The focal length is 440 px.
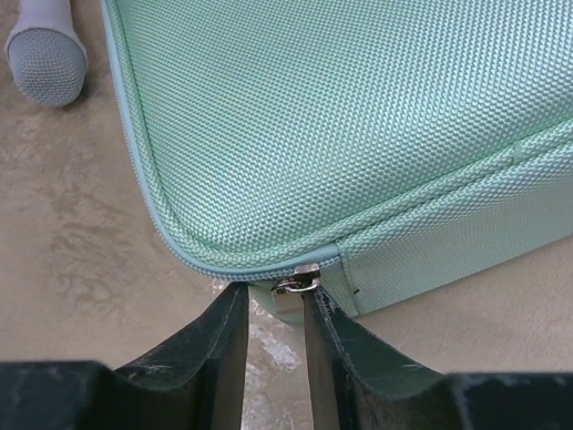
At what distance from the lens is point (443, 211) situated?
123mm

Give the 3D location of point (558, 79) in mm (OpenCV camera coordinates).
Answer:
(71, -35, 116)

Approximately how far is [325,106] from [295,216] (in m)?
0.03

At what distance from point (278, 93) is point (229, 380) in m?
0.09

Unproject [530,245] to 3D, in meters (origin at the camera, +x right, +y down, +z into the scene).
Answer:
(0.100, 0.013, 0.179)

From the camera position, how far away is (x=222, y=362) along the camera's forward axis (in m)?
0.08

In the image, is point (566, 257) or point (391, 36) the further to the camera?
point (566, 257)

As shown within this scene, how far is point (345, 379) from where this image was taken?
69 mm

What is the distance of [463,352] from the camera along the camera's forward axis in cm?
18.6

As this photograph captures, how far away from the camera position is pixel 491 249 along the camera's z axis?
0.544 feet

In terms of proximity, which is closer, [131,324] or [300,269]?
[300,269]

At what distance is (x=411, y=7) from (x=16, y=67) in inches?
9.90

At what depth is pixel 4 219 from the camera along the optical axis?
0.28 metres

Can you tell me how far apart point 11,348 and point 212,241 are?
0.618 ft

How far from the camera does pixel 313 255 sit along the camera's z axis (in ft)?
0.41

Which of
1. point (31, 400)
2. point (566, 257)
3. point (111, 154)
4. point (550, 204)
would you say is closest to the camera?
point (31, 400)

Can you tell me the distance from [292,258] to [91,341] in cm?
16.0

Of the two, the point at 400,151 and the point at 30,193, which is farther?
the point at 30,193

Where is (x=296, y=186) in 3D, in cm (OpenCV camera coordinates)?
(0.3, -0.8, 12.3)

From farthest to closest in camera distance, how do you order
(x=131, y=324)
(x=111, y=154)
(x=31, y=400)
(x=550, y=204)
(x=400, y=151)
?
1. (x=111, y=154)
2. (x=131, y=324)
3. (x=550, y=204)
4. (x=400, y=151)
5. (x=31, y=400)

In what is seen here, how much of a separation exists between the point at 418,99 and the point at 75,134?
0.823ft

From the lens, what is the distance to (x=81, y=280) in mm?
247

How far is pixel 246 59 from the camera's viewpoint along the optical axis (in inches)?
5.74
